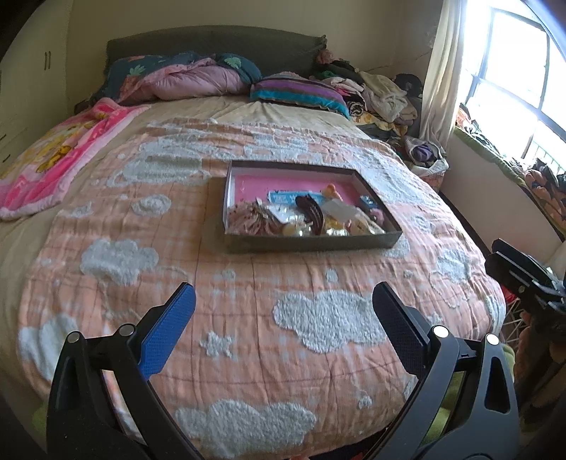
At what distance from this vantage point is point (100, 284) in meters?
0.214

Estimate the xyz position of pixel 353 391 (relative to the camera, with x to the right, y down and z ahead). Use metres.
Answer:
(0.084, 0.194, 0.192)

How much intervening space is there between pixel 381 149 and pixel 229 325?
841 millimetres

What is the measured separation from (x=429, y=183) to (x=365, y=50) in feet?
5.222

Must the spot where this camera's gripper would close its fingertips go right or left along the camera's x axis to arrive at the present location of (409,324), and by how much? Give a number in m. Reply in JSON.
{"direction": "right", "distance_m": 0.052}

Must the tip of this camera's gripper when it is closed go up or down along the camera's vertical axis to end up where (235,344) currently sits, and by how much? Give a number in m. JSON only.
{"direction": "down", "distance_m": 0.098}

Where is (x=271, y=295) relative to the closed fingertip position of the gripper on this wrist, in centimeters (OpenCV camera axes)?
(-1.3, 5.4, 13.5)

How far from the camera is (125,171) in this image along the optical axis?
1.378 ft

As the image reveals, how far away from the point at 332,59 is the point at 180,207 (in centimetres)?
206.0

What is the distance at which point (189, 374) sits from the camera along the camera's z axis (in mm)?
179

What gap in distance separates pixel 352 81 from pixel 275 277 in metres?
1.797

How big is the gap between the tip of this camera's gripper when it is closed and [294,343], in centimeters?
14.1

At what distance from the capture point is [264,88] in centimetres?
106.5

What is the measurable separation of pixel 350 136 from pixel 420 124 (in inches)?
48.38

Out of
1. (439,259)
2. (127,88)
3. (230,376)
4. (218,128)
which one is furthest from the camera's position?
(127,88)

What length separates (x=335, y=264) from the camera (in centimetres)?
32.1

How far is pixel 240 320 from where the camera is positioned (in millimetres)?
236

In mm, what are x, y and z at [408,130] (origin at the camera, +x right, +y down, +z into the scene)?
(1134, -861, 1600)

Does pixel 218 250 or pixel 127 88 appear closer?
pixel 218 250

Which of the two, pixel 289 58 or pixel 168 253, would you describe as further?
pixel 289 58

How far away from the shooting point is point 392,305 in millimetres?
86

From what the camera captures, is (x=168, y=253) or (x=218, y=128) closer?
(x=168, y=253)

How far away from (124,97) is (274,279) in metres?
1.320

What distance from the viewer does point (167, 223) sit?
1.062 feet

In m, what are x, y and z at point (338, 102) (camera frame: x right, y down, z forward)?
(0.343, -0.762, 1.167)

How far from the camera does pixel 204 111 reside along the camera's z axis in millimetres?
862

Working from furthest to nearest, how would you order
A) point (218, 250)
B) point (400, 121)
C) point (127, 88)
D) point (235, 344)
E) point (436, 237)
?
point (400, 121), point (127, 88), point (436, 237), point (218, 250), point (235, 344)
